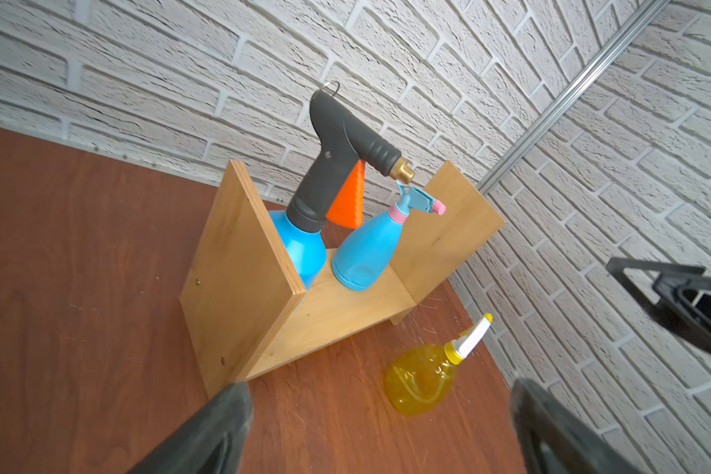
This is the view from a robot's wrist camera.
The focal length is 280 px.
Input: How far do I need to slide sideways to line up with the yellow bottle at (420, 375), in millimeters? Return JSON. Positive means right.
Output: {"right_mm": 60}
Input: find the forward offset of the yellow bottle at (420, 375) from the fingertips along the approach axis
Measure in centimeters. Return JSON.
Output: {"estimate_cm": 23.7}
